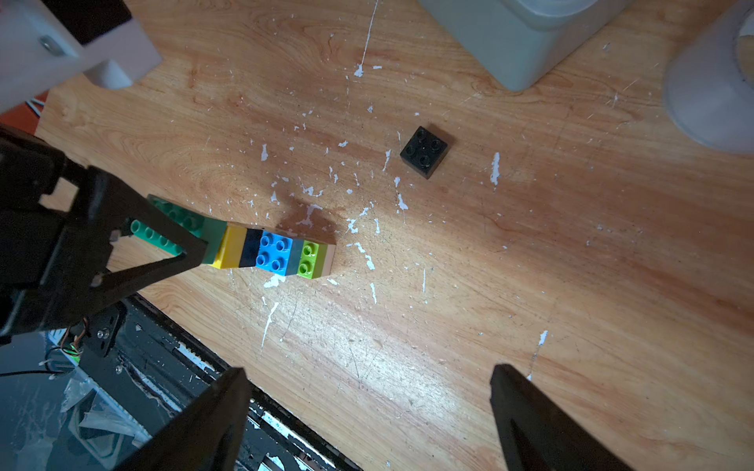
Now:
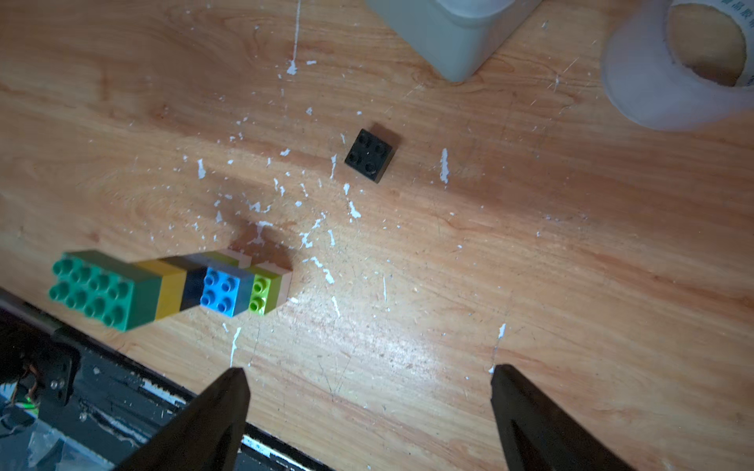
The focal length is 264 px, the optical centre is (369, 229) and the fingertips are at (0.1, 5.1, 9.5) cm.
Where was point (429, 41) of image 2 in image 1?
[496, 49]
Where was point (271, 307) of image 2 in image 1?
[316, 276]
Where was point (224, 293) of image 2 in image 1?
[278, 252]
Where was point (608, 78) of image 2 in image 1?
[670, 97]
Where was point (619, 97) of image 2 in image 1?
[681, 116]
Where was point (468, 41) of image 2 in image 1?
[538, 45]
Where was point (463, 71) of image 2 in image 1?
[524, 80]
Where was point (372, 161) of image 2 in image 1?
[427, 155]
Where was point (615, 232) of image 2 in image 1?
[673, 250]
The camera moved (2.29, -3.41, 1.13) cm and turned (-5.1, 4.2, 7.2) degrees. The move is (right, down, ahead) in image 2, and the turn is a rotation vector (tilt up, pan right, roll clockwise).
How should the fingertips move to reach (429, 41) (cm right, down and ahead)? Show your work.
In image 1: (496, 49)
Lens distortion: small
Without the rotation = (496, 49) rotated by (5.1, -4.2, -7.2) degrees = (455, 4)
Disparity in y = 4 - 41 = -37 px
Pixels from centre = 4 - 229 = -225 px
Depth = (focal length * move down - pixels from centre * move ahead) / disparity = (264 * (-3.41) - (-225) * 1.13) / (-37) = (-900.24 - (-254.25)) / (-37) = -645.99 / (-37) = 17.5 cm
Right of the camera: about 4.0 cm
Down from the camera: about -11.6 cm
From the fingertips = (right, down, depth) - fingertips = (4.0, -11.6, 17.5) - (0.1, 5.1, 9.5) = (3.9, -16.7, 8.0) cm
Between the fingers? no
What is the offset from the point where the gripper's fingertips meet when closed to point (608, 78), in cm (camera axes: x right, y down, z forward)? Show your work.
In image 1: (670, 97)
Lens distortion: small
Without the rotation = (670, 97) rotated by (5.1, -4.2, -7.2) degrees = (624, 42)
Disparity in y = 42 - 78 = -36 px
Pixels from centre = 42 - 229 = -187 px
Depth = (focal length * move down - pixels from centre * move ahead) / disparity = (264 * (-3.41) - (-187) * 1.13) / (-36) = (-900.24 - (-211.31)) / (-36) = -688.93 / (-36) = 19.1 cm
Right of the camera: about 17.4 cm
Down from the camera: about -10.2 cm
From the fingertips = (right, down, depth) - fingertips = (17.4, -10.2, 19.1) - (0.1, 5.1, 9.5) = (17.3, -15.3, 9.6) cm
Between the fingers? no
